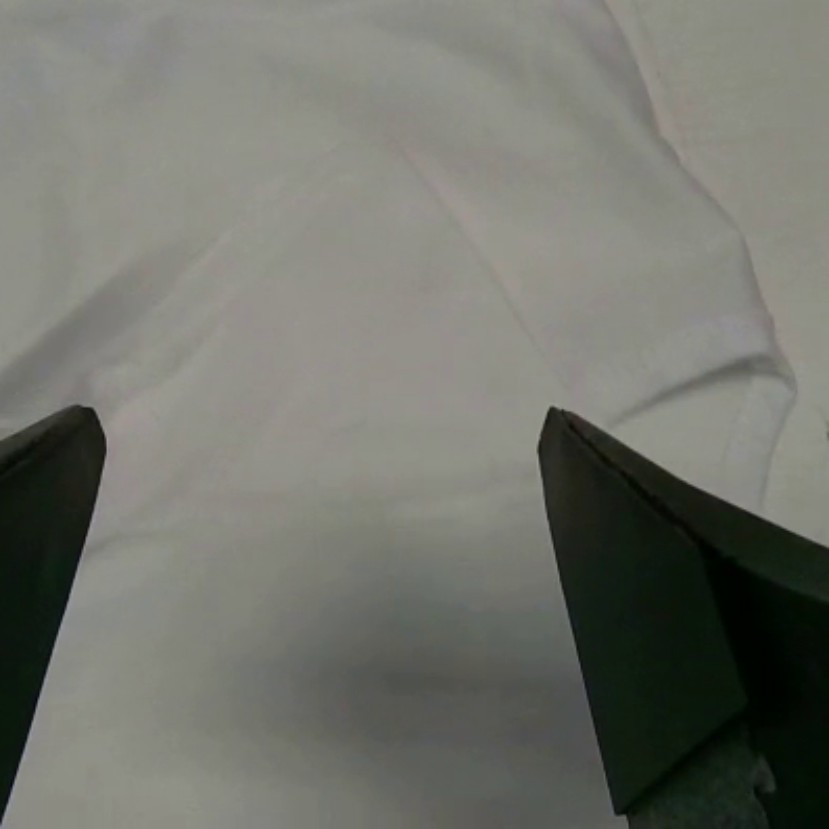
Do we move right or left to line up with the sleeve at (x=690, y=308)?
right
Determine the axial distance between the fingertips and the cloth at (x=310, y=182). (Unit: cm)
approximately 13.0 centimeters
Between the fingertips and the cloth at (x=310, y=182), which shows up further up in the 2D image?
the cloth at (x=310, y=182)
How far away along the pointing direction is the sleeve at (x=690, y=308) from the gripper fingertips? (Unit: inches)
approximately 3.1 inches
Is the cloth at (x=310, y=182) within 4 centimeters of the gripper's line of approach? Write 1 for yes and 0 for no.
0
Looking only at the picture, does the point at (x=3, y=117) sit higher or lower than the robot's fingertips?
higher
